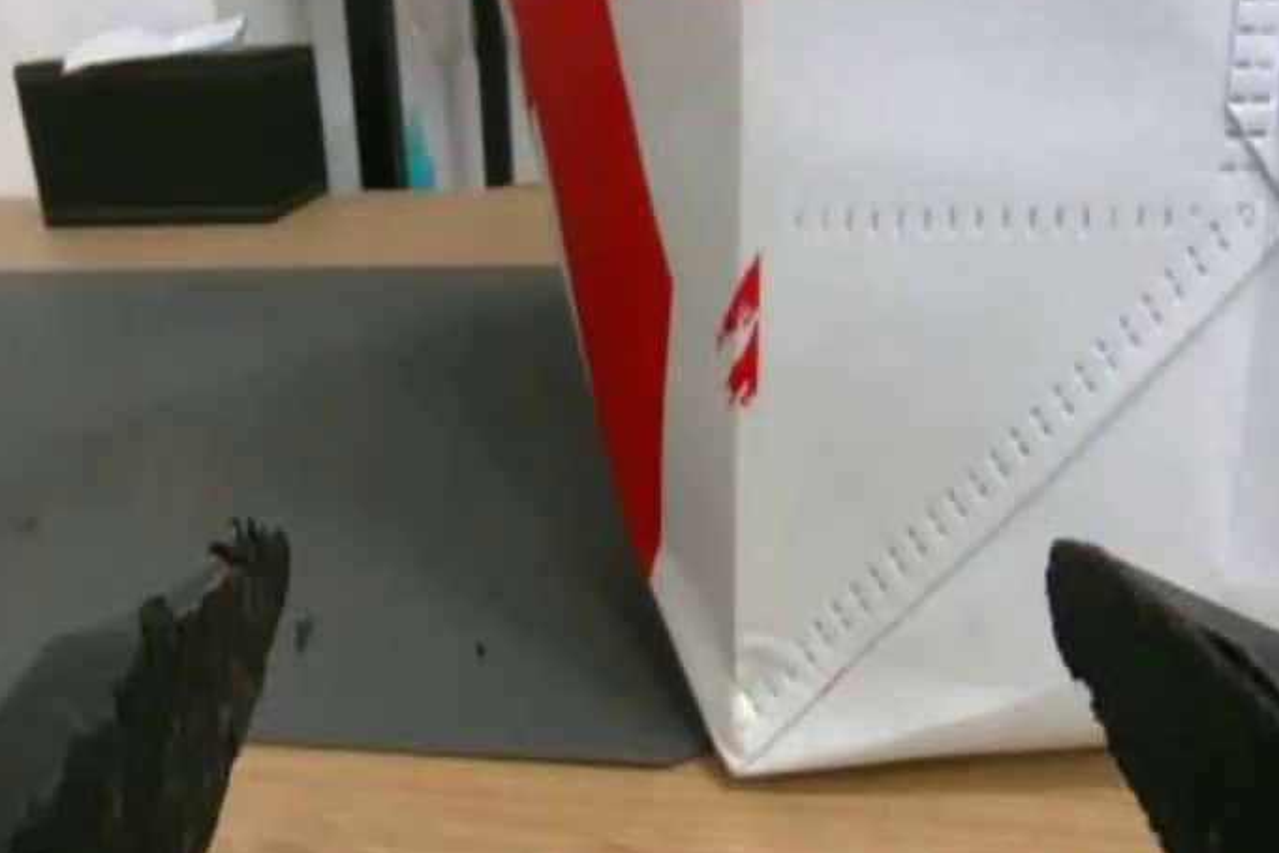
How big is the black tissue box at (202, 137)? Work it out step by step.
Actual span ≈ 22.7 cm
Edge pixels: (31, 148), (321, 130)
Span in the image = √((321 - 31)² + (148 - 130)²) = 291 px
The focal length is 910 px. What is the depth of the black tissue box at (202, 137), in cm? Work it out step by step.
Depth = focal length · actual span / span in the image = 910 · 22.7 / 291 = 71.0 cm
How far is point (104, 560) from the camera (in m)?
0.333
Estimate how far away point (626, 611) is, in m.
0.304
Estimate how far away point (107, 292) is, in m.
0.588
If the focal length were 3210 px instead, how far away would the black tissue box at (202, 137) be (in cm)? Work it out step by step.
Depth = focal length · actual span / span in the image = 3210 · 22.7 / 291 = 250.4 cm
